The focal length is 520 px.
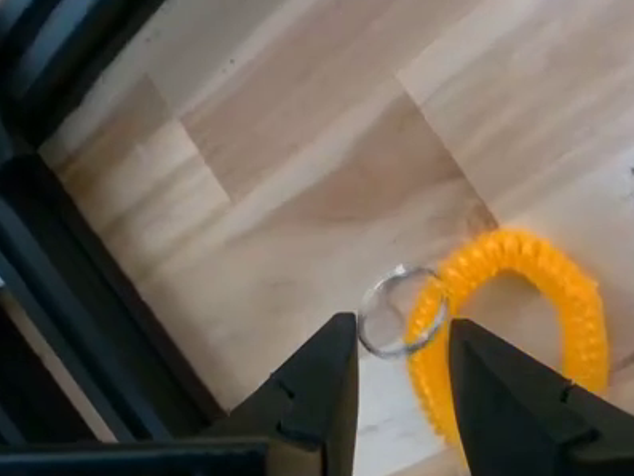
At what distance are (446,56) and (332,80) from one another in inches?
1.10

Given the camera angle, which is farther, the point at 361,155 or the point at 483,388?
the point at 361,155

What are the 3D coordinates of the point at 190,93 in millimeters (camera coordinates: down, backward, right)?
(-39, -144, -34)

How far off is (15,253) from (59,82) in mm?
51

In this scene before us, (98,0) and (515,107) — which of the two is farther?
(98,0)

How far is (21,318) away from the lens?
190 millimetres

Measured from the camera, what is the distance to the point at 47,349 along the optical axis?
0.619 ft

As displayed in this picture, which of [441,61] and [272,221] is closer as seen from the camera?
[441,61]

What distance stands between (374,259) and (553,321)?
0.046m

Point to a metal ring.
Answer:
(400, 310)

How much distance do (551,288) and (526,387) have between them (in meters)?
0.048

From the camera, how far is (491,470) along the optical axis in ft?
0.261

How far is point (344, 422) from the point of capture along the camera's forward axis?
0.079 metres

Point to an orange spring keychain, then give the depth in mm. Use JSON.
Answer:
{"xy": [526, 333], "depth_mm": 122}

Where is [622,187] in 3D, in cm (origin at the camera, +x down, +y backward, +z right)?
(-1.1, -10.7, 6.6)

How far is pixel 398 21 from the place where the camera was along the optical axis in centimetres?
11.8

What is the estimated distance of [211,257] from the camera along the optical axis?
6.01 inches

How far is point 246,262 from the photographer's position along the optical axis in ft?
0.487

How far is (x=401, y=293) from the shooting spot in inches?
5.19
